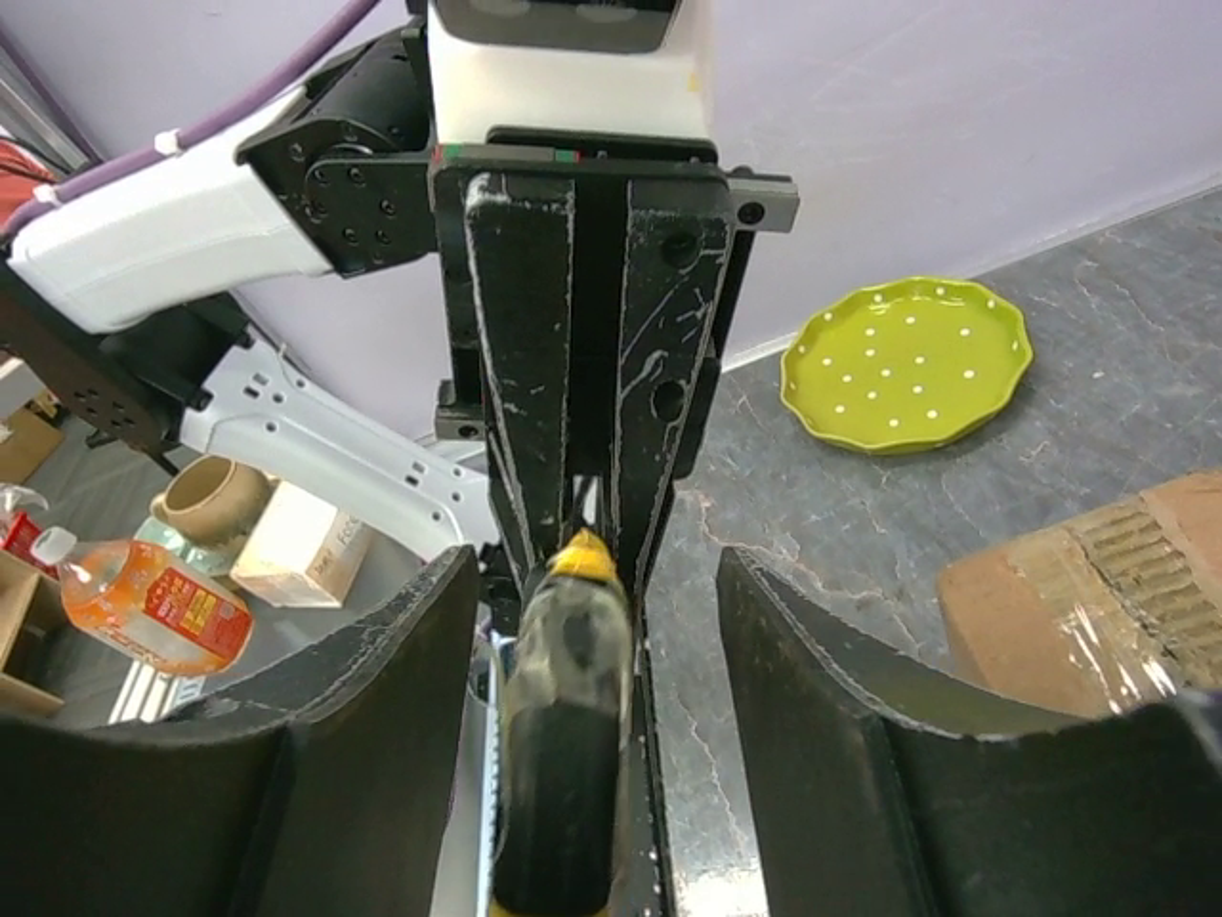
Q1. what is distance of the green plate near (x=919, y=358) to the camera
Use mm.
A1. Around 622 millimeters

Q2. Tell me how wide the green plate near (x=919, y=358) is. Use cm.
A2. Around 19.4 centimeters

